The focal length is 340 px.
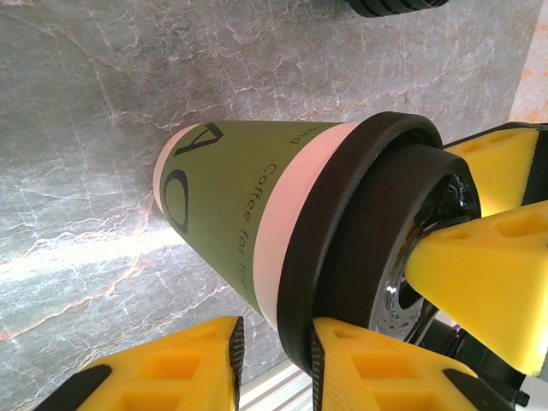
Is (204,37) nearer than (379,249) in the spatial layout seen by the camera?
No

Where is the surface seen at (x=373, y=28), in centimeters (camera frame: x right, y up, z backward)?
(7.8, 13.4, -25.1)

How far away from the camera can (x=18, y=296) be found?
5.63 inches

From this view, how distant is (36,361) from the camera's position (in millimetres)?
155

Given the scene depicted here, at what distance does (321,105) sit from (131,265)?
16.1 centimetres

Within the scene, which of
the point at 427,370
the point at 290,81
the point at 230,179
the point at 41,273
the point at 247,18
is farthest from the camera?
the point at 290,81

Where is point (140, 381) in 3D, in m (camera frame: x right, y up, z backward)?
(-0.023, -0.031, -0.058)

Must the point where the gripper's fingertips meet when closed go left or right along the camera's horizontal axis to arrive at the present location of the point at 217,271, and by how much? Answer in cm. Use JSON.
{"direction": "left", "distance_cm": 2.0}

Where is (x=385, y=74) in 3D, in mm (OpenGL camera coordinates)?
(96, 110, -278)

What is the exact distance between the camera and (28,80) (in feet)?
0.410

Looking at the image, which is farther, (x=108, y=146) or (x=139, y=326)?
(x=139, y=326)

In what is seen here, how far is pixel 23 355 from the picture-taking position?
15.1 centimetres

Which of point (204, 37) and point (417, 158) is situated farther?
point (204, 37)

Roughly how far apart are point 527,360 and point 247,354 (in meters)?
0.211

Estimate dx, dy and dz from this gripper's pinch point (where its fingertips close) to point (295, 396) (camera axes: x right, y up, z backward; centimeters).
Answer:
(2.4, -15.0, -23.2)

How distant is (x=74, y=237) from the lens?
152 millimetres

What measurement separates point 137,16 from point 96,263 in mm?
114

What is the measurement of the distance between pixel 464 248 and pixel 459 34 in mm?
354

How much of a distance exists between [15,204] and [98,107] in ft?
0.168

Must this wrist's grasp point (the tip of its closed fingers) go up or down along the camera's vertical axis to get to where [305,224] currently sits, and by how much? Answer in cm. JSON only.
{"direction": "up", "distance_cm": 3.0}

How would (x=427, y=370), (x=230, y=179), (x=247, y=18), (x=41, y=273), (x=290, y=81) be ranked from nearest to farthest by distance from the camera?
(x=427, y=370), (x=230, y=179), (x=41, y=273), (x=247, y=18), (x=290, y=81)

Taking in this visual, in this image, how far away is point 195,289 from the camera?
207 mm

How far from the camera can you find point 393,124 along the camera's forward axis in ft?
0.290

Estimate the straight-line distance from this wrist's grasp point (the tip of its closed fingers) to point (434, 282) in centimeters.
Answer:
4.8

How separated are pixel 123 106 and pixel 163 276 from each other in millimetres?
93

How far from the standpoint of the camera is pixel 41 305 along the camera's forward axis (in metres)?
0.150

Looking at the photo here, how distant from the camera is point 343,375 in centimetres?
6.0
